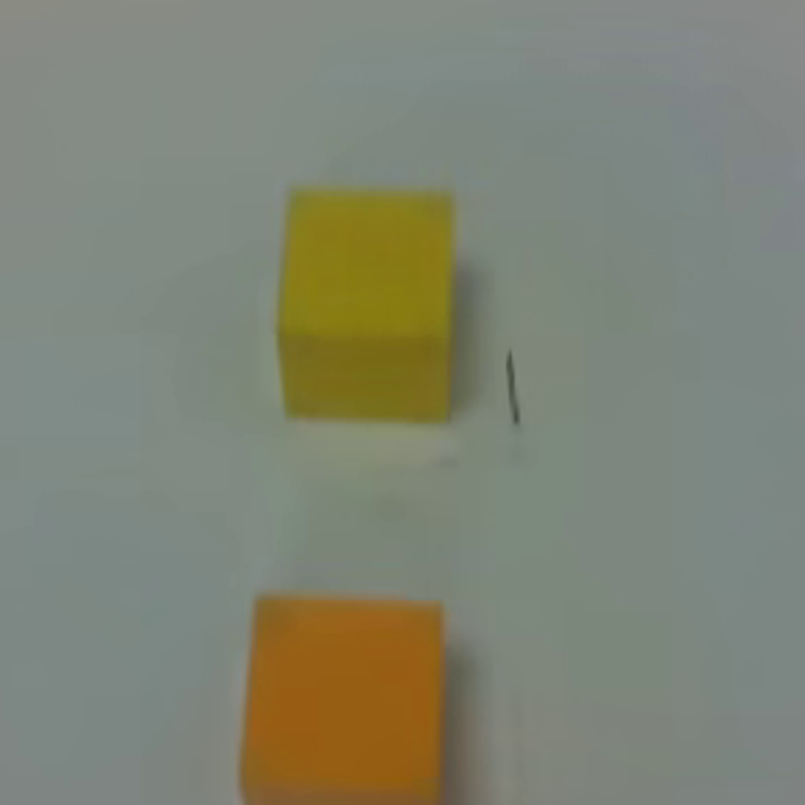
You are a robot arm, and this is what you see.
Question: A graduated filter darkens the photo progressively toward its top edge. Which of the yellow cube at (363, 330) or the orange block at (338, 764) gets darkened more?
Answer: the yellow cube

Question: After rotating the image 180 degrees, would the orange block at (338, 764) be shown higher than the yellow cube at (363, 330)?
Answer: yes

